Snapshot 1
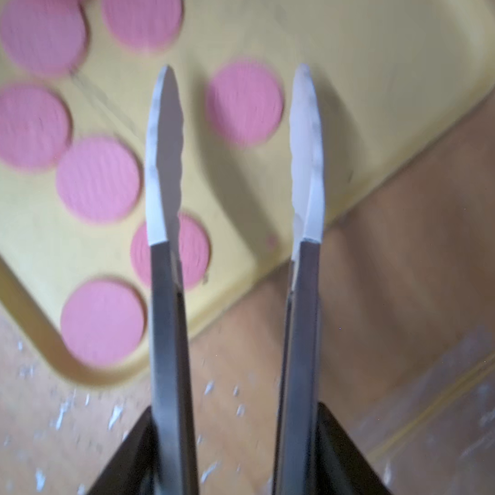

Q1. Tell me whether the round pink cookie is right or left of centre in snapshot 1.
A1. Left.

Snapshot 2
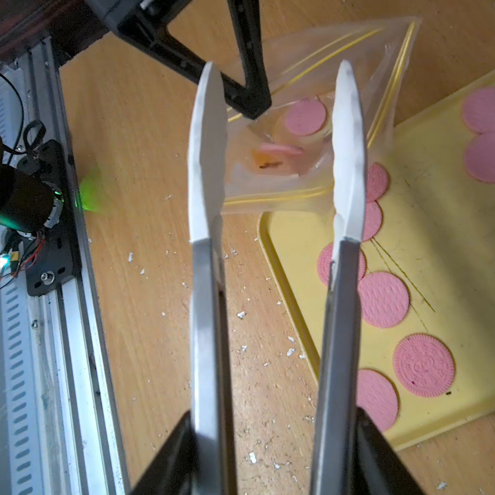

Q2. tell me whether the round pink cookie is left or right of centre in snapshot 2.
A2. Right.

